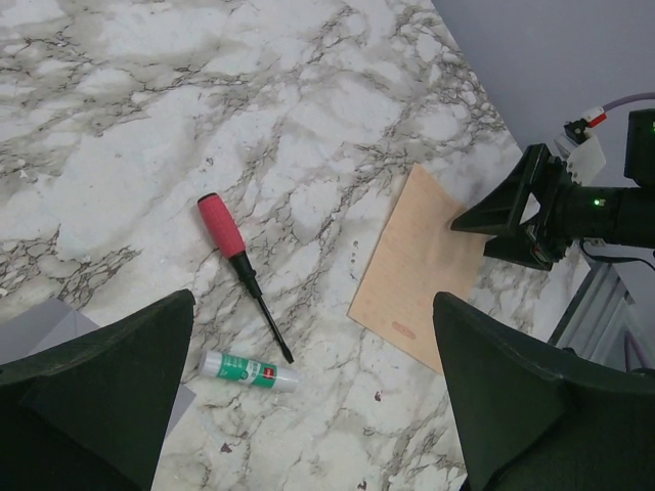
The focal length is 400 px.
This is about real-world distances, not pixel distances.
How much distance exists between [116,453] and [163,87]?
13.64 inches

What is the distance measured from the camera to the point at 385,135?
1.605 ft

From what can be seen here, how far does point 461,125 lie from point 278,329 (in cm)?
40.1

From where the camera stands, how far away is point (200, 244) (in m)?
0.34

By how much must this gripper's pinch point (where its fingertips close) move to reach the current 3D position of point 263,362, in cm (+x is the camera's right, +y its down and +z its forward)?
(-5.2, 7.9, 19.9)

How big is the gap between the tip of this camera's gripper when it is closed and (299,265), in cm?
24.0

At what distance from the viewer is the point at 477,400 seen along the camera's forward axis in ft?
0.34

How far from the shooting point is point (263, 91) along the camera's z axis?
1.362 ft

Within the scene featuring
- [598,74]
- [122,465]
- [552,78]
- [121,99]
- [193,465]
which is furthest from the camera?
[552,78]

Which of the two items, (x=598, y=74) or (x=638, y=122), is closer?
(x=638, y=122)

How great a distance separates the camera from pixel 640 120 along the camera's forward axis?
0.34m

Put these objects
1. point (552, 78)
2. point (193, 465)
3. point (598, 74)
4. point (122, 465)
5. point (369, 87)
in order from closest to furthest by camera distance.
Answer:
point (122, 465) < point (193, 465) < point (369, 87) < point (598, 74) < point (552, 78)

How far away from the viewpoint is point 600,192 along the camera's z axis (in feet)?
1.28

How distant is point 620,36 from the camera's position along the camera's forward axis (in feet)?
1.66

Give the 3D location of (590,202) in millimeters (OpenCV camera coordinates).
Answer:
(255, -48, 391)

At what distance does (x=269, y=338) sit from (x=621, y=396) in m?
0.32

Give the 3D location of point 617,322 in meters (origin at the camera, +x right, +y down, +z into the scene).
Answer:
(0.472, 0.119, 0.653)

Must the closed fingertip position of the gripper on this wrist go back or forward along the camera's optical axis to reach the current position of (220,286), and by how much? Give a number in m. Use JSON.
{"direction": "forward", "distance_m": 0.196}

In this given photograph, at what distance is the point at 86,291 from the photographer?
294 millimetres

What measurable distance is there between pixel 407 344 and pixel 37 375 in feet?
1.28

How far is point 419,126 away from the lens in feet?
1.72

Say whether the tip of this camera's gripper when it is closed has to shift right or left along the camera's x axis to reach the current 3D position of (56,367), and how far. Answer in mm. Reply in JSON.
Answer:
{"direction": "left", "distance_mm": 47}

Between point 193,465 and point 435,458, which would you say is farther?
point 435,458

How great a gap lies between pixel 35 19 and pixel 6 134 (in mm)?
105

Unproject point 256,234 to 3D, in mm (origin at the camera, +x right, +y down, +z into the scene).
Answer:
(-69, -15, 373)

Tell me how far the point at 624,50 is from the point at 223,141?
52.1cm
